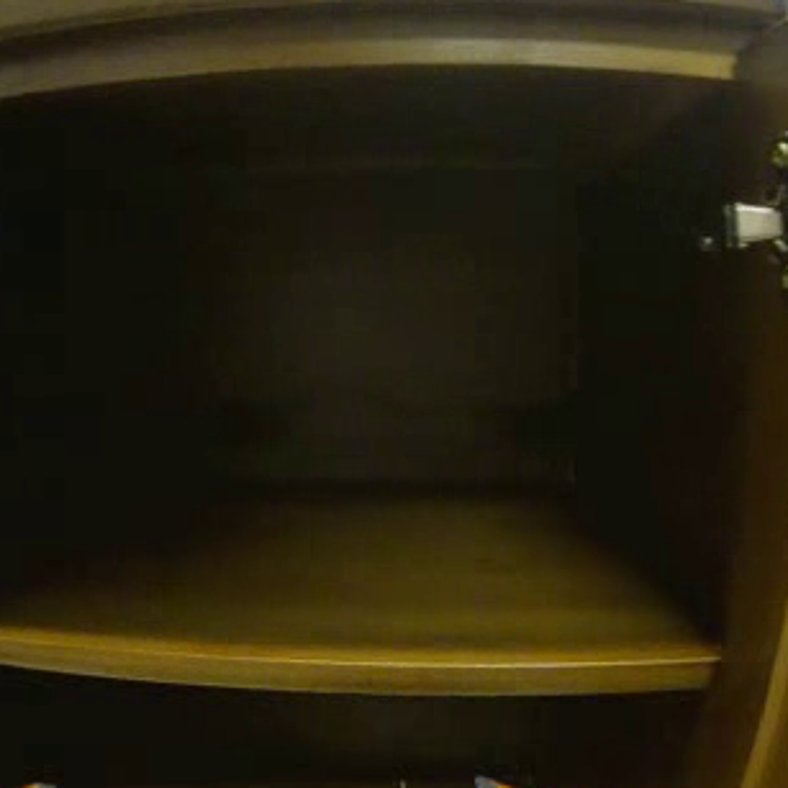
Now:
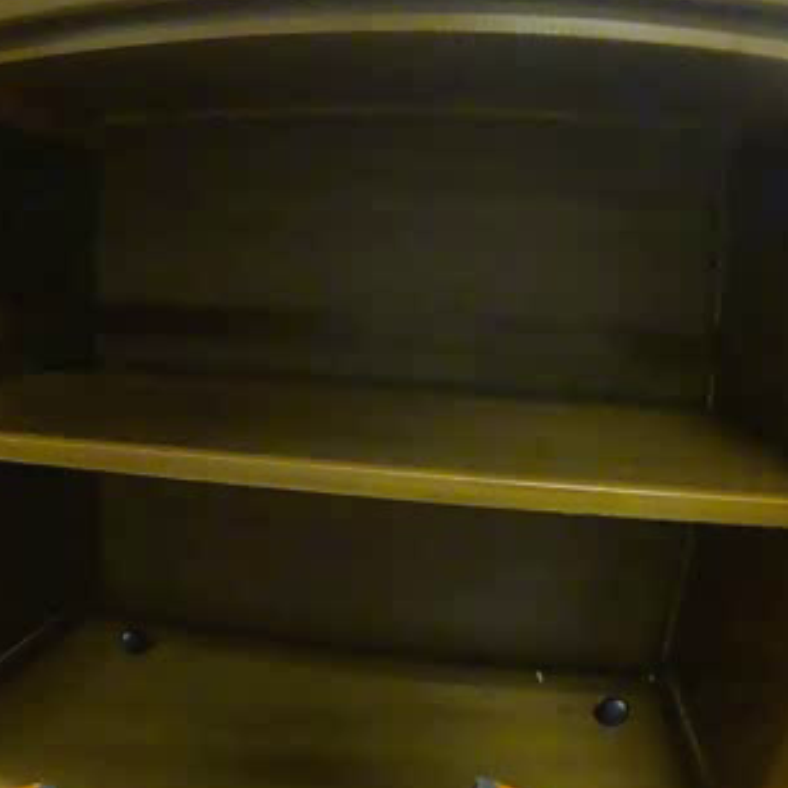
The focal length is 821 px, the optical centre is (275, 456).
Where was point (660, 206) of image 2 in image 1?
[499, 263]
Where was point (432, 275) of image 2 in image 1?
[240, 359]
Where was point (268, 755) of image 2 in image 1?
out of view
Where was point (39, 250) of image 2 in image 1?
out of view
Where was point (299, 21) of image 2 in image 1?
out of view
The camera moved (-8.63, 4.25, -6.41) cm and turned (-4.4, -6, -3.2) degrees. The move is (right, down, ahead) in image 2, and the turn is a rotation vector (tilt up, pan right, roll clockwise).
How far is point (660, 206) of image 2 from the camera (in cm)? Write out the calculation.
Match in image 1: (499, 263)
Lens distortion: too large to triangulate
Depth by eye ≈ 58.1 cm
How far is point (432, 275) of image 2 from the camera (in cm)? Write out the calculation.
Match in image 1: (240, 359)
Lens distortion: too large to triangulate
Depth by eye ≈ 64.8 cm
